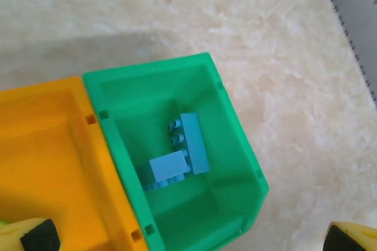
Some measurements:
Query: Figure out the distance from the fingertips to the orange container at x=34, y=154. (Unit: inches) Roughly is fine. Leave out the unit.
Result: 8
Query: How far must I push the gripper forward so the fingertips line up with the green container at x=237, y=133, in inches? Roughly is fine. Leave out the unit.
Result: 6
Query: In this picture, the green container at x=237, y=133 is left of the gripper or right?
Result: right
